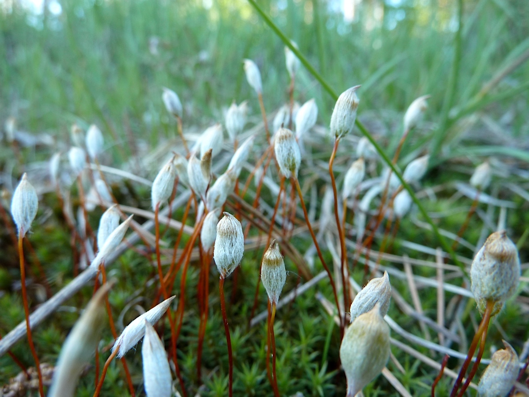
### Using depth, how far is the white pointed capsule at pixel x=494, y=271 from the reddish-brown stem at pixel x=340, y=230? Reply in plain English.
Approximately 1.9 cm.

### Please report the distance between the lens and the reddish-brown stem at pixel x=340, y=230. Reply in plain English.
The depth is 5.2 cm.

